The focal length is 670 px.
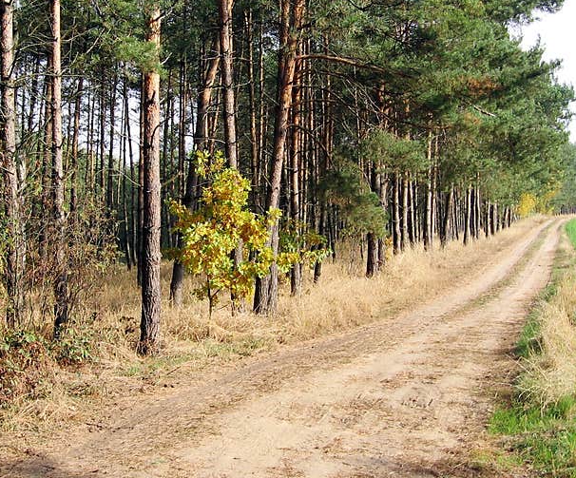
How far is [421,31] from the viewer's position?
1666 centimetres

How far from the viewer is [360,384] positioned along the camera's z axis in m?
10.4

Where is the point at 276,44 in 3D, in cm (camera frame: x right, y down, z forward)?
(-44, -701, 2434)

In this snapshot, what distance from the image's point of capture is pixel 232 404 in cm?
922

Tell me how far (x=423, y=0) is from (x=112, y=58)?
799 cm

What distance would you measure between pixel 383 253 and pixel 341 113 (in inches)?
215

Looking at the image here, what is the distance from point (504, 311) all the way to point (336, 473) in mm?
11761

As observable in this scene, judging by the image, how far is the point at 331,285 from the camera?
20389mm

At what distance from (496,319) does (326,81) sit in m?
12.6

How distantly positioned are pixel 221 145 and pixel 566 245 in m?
27.7

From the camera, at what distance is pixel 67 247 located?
34.9 ft

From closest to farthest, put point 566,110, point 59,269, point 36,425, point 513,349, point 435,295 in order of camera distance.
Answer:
point 36,425 < point 59,269 < point 513,349 < point 435,295 < point 566,110

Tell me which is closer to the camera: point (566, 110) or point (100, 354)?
point (100, 354)

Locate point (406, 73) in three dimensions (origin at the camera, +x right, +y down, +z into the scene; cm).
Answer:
(281, -394, 1625)

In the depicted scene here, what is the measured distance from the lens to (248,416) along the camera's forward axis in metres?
8.66

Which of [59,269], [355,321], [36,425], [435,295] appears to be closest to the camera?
[36,425]

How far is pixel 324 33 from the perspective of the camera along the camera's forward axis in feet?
55.4

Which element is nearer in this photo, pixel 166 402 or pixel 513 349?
pixel 166 402

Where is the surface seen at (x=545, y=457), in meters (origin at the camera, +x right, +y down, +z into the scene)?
(2.60, 2.22, 6.92)

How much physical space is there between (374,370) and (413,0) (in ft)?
32.9

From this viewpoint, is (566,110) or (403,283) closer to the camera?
(403,283)

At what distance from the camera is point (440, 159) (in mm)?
24219

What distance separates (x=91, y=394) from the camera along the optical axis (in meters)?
9.35
